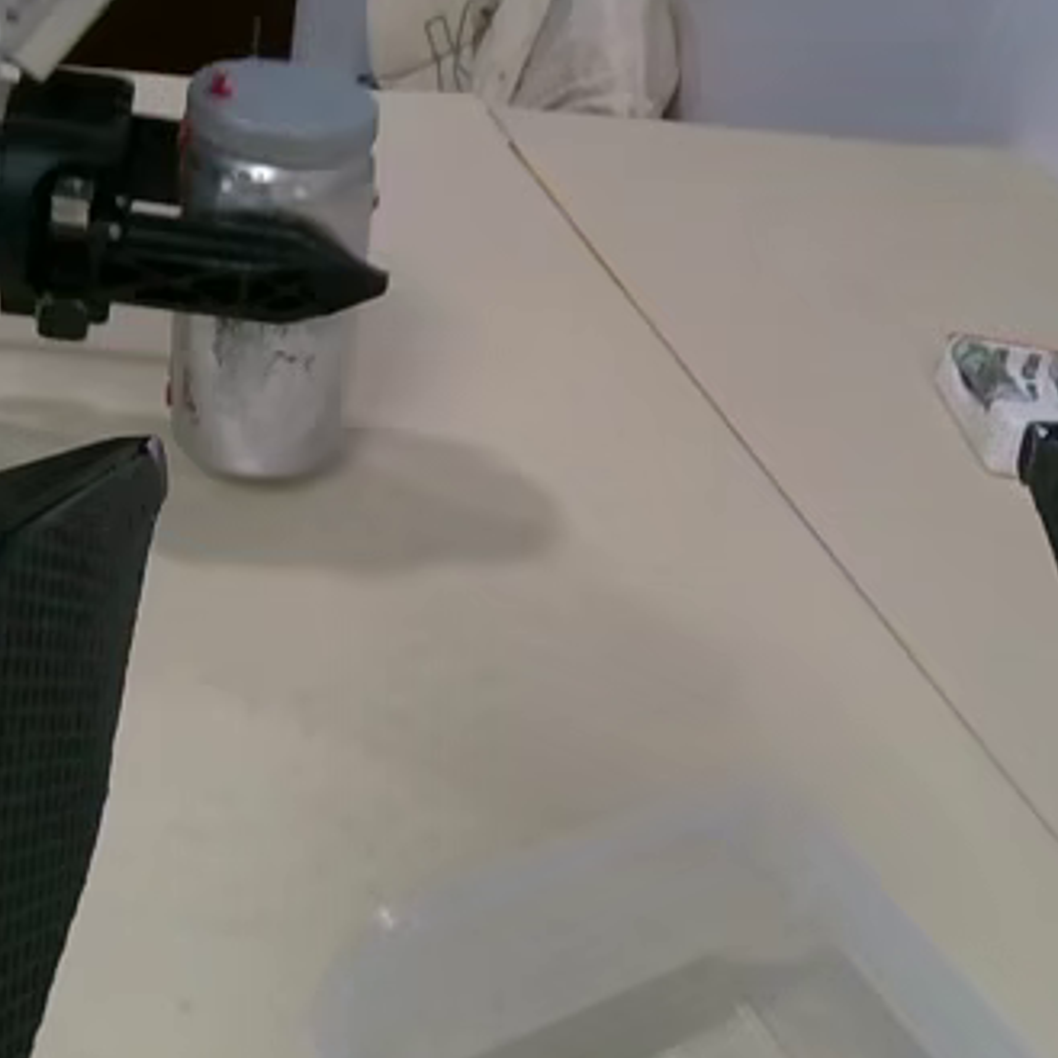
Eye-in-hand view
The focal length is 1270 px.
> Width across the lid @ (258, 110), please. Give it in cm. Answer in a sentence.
The span of the lid @ (258, 110) from edge to edge is 5.1 cm.
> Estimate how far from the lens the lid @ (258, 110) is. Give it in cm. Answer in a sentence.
The lid @ (258, 110) has a depth from the camera of 34.3 cm.
